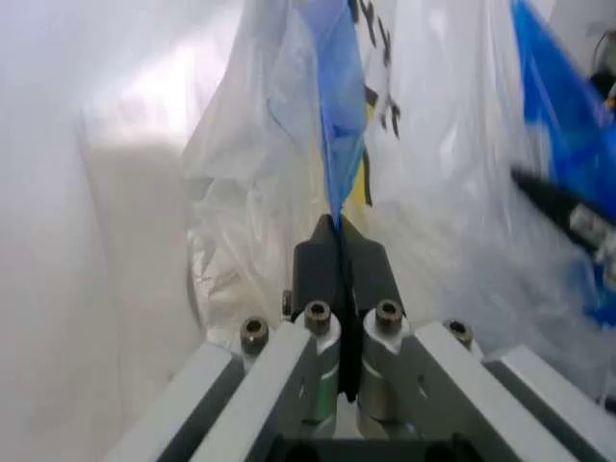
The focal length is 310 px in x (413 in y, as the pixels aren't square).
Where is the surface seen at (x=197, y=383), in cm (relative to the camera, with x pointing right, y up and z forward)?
(-2.4, -2.5, 6.9)

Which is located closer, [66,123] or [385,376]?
[385,376]

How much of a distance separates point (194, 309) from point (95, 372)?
0.135 meters

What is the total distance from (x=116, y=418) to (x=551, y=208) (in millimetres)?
422

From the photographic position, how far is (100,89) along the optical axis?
0.233 metres

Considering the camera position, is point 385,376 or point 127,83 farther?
point 127,83

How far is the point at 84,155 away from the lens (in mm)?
239

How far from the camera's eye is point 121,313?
0.895 ft

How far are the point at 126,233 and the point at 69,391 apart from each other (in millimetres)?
150

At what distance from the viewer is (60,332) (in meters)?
0.278

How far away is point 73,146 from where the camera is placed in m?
0.237

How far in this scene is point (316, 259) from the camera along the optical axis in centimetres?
10.7

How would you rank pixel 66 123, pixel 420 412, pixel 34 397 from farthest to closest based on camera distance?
pixel 34 397
pixel 66 123
pixel 420 412

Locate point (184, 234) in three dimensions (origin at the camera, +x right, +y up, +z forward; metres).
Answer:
(-0.096, -0.002, 0.249)

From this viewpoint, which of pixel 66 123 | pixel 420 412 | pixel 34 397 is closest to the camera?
pixel 420 412

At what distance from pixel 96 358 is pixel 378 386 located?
12.46 inches

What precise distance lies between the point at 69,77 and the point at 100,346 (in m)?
0.186

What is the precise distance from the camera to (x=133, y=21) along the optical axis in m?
0.230

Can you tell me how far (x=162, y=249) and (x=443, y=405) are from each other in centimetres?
23.7

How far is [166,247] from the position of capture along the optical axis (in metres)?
0.252

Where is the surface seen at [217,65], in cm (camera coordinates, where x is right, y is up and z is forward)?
(-6.7, 9.4, 23.7)

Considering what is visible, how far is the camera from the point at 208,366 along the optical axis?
73mm

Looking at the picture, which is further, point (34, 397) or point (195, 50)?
point (34, 397)
